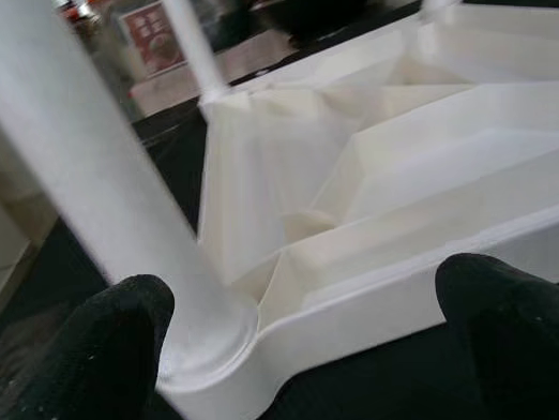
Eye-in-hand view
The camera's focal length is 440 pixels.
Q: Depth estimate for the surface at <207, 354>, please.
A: 16.7 centimeters
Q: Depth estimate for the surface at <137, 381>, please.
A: 7.9 centimeters
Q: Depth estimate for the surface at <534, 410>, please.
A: 6.9 centimeters
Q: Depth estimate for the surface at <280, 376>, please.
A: 18.5 centimeters
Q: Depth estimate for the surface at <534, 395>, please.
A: 6.9 centimeters
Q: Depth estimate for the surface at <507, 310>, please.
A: 7.4 centimeters
